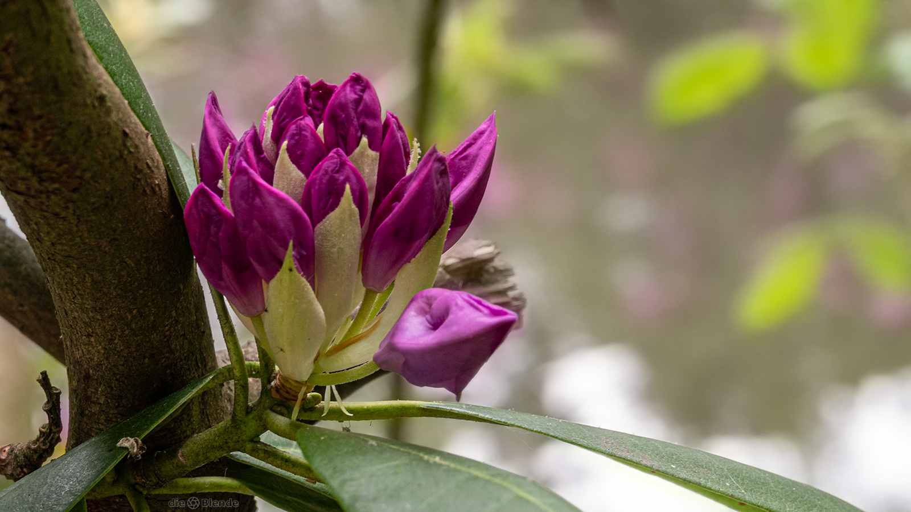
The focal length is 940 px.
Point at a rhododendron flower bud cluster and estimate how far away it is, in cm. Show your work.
Pixel: (343, 237)
Endpoints: (212, 95), (471, 376)
Size in pixels = √((471 - 212)² + (376 - 95)²) = 382 px
Real size ≈ 7.4 cm
Distance = focal length · real size / size in pixels = 940 · 7.4 / 382 = 18.2 cm
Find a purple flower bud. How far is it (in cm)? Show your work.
Pixel: (405, 221)
Endpoints: (365, 286), (442, 155)
Size in pixels = √((442 - 365)² + (286 - 155)²) = 152 px
Real size ≈ 2.9 cm
Distance = focal length · real size / size in pixels = 940 · 2.9 / 152 = 17.9 cm
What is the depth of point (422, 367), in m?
0.17
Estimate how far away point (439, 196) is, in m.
0.18
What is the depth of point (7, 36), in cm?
14.7
